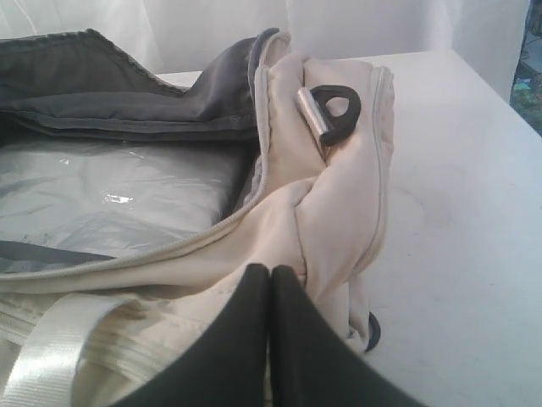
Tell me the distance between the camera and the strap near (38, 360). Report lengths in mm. About 152 mm.
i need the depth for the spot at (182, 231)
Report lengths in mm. About 270 mm.
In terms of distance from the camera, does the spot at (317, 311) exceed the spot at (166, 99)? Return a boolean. False
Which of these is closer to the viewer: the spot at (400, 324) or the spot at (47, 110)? The spot at (400, 324).
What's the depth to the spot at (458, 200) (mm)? About 381 mm.
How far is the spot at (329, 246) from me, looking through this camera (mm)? About 164 mm.
